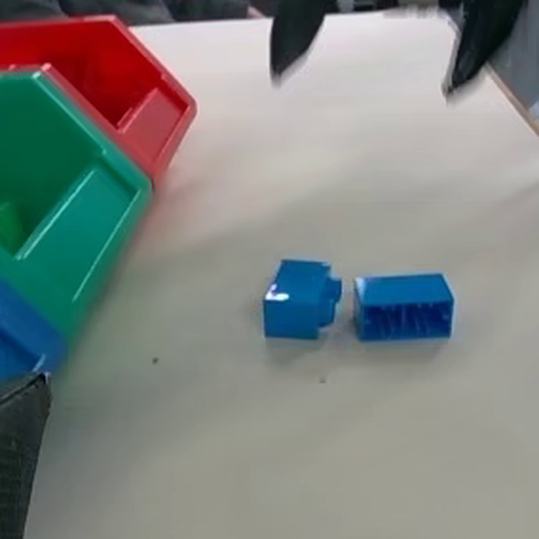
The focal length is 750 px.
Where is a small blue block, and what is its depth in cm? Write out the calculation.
Pixel: (302, 295)
Edge pixels: (264, 299), (338, 299)
Apparent size = 338 - 264 = 74 px
Real size ~ 2.9 cm
Distance = focal length * real size / apparent size = 750 * 2.9 / 74 = 29.4 cm
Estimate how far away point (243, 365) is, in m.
0.265
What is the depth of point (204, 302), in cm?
30.3
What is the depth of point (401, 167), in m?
0.405
